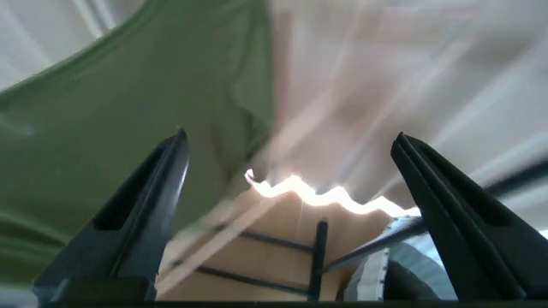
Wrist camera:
- Range to point (310, 172)? A rough figure will do. Answer in a sentence.
- That's 1206 millimetres.
- How far from the camera would you say point (287, 240) is? A rough figure will do. Tell me briefly.
- Around 1094 millimetres.
- Camera-to-point (331, 135) range? A rough figure will do. Answer in a sentence.
- It's roughly 966 millimetres from the lens.
- What depth does the camera see point (315, 251) at? A rough figure will do. Tell me briefly.
- Maybe 1091 millimetres.
- Does point (455, 61) lie beyond 300 millimetres of the camera? (yes/no)
- Yes.
- Is point (430, 287) more distant from the camera than 2000 millimetres? (yes/no)
- No.
- Checking: how far is point (331, 135) from point (430, 287)? A rough figure will do. Answer in a sentence.
- That's roughly 598 millimetres.
- Distance of point (303, 97) from camera < 300 millimetres? (yes/no)
- No.
